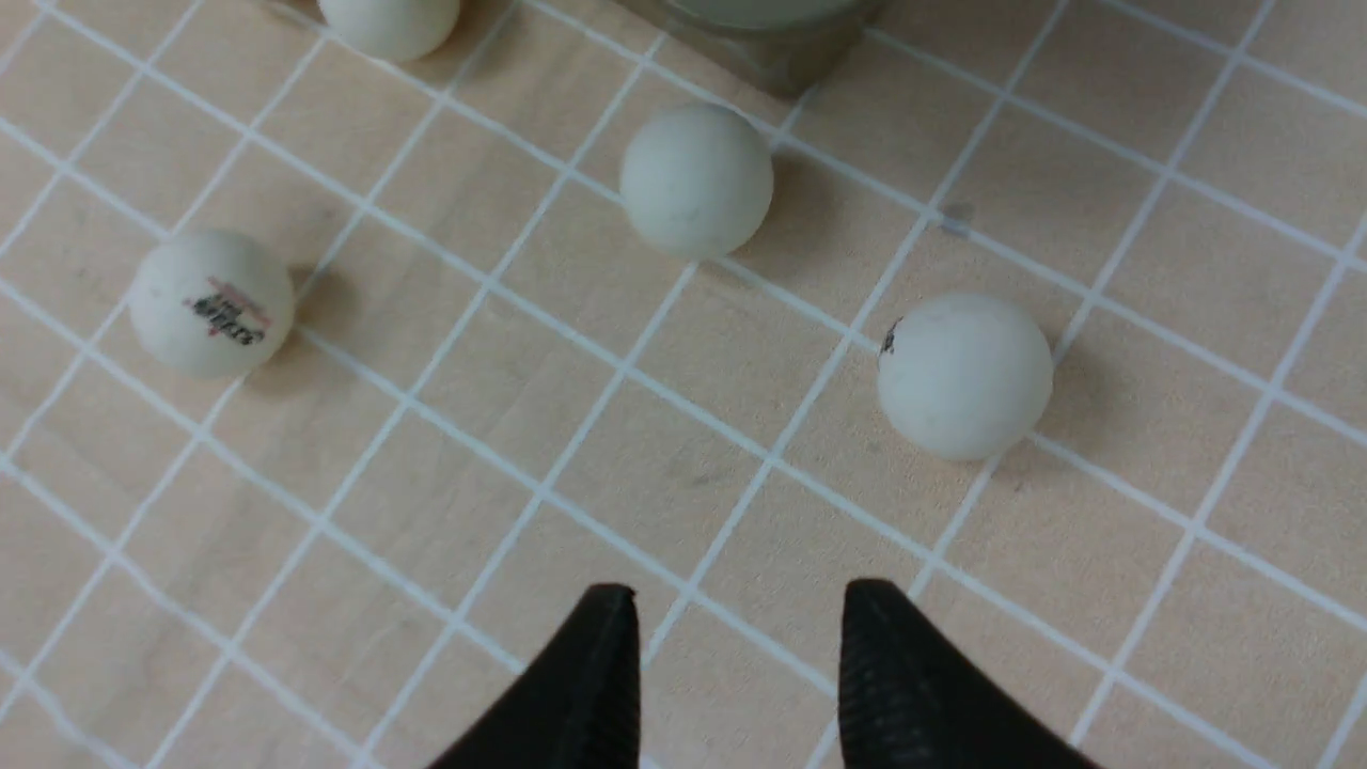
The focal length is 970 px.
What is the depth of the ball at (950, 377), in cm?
21.7
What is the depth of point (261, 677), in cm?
25.8
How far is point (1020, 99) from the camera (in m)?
0.268
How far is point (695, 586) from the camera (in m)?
0.248
